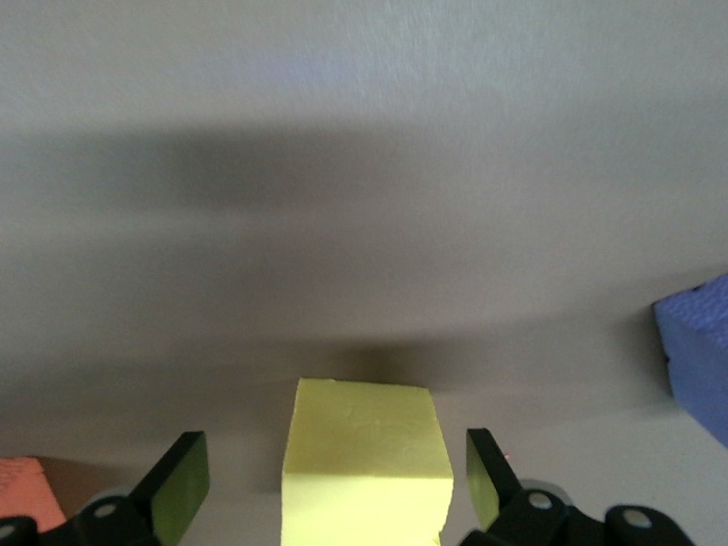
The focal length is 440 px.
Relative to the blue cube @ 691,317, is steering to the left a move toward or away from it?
away from
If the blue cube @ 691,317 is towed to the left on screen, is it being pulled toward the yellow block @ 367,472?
yes
